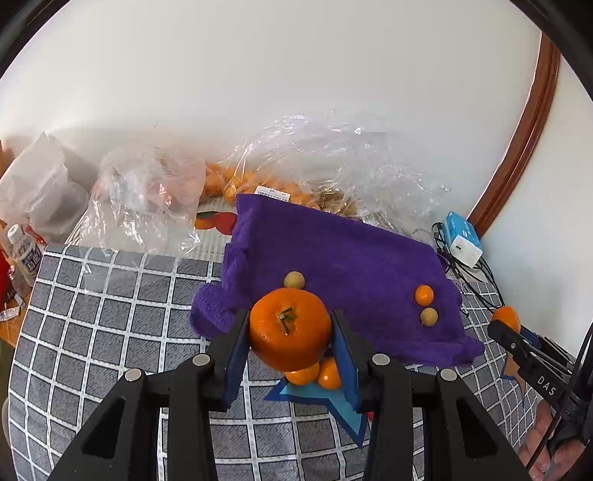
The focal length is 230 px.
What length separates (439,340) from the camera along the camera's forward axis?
10.76 inches

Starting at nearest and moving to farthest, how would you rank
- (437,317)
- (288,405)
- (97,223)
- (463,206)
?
(288,405) → (97,223) → (437,317) → (463,206)

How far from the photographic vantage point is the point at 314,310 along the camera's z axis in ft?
0.349

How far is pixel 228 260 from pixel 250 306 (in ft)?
0.187

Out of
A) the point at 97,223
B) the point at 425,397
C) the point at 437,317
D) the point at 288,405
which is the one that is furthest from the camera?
the point at 437,317

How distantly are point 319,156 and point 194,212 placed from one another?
0.790ft

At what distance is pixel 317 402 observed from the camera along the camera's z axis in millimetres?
189

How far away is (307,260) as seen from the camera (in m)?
0.322

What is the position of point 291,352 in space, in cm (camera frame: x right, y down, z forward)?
(-0.2, 4.9, 9.3)

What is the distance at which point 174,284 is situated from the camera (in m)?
0.235

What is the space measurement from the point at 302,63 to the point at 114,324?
0.462 metres

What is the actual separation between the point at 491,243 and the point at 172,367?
2.687 feet

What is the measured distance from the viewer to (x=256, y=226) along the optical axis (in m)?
0.304

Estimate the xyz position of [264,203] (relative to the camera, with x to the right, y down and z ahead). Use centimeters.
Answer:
(-4.6, -5.4, 33.6)

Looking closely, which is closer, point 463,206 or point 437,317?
point 437,317

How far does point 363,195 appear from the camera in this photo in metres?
0.414

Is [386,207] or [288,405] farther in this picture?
[386,207]

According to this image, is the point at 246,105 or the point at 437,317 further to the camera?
the point at 246,105

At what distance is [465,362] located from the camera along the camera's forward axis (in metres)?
0.248

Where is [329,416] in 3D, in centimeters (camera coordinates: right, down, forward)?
(3.4, 17.2, 17.9)

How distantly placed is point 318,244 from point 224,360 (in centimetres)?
28.7

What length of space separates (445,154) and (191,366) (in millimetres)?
613

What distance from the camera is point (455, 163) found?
1.550 feet
